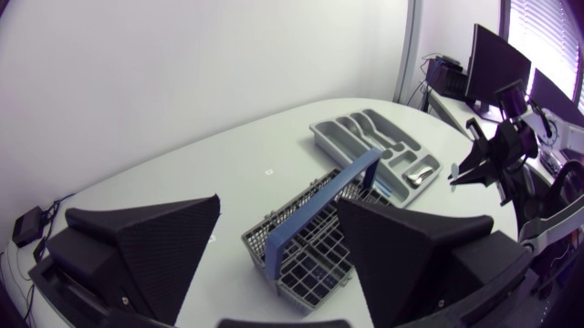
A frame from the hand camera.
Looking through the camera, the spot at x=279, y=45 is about 66.7 centimeters away.
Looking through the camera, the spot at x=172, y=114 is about 58.1 centimeters away.
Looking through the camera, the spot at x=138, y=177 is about 52.6 centimeters away.
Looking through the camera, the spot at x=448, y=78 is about 93.8 centimeters away.
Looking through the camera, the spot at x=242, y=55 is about 61.3 centimeters away.
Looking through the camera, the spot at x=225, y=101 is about 67.3 centimeters away.
